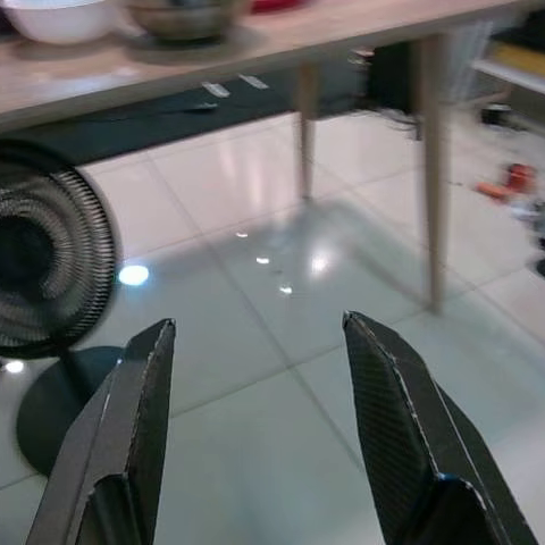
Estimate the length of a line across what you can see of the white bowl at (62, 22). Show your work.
Actual span ≈ 11.3 cm
Edge pixels: (13, 22), (111, 22)
Span in pixels = 111 − 13 = 98 px
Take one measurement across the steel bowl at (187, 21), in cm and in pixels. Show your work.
Actual span ≈ 11.5 cm
Edge pixels: (134, 21), (236, 21)
Span in pixels = 236 − 134 = 102 px
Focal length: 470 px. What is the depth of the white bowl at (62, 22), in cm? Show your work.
Depth = focal length × actual span ÷ span in pixels = 470 × 11.3 ÷ 98 = 54.2 cm
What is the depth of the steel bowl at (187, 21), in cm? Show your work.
Depth = focal length × actual span ÷ span in pixels = 470 × 11.5 ÷ 102 = 53.0 cm
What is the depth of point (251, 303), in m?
1.125
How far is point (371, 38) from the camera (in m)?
0.543
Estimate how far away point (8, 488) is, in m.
0.813
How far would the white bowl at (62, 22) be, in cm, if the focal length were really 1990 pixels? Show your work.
Depth = focal length × actual span ÷ span in pixels = 1990 × 11.3 ÷ 98 = 229.5 cm
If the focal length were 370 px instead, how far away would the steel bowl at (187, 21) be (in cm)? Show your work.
Depth = focal length × actual span ÷ span in pixels = 370 × 11.5 ÷ 102 = 41.7 cm
